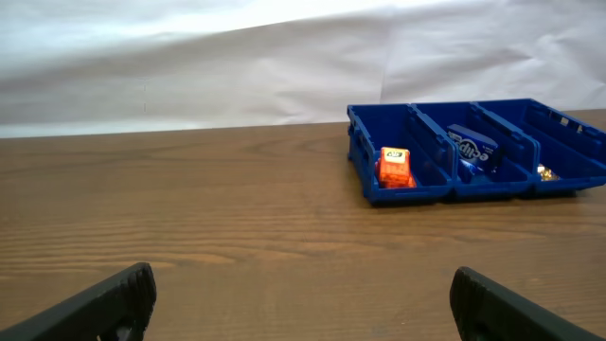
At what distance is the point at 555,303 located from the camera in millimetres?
271

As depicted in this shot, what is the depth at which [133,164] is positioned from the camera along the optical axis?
1.636 ft

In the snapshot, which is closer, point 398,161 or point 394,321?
point 394,321

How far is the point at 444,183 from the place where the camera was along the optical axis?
1.202ft

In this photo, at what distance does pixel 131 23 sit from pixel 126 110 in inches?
6.25

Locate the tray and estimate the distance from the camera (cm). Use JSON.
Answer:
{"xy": [431, 189], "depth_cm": 36.7}

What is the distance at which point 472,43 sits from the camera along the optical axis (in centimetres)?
55.2

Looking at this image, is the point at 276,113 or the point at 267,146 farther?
the point at 276,113

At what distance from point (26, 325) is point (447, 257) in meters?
0.34

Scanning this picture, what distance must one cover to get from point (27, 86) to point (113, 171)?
26.1cm

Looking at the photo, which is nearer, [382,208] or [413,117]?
[382,208]

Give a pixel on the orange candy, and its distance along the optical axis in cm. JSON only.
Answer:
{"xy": [395, 166], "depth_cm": 38.8}

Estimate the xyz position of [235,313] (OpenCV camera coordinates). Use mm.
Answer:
(-54, 126, 271)

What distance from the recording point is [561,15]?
542 mm

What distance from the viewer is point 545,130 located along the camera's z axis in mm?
446

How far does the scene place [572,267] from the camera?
11.94 inches

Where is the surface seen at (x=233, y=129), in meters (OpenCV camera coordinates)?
(-0.124, -0.083, 0.607)

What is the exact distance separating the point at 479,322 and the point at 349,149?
1.357 ft

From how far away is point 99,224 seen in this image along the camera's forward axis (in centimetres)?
37.5
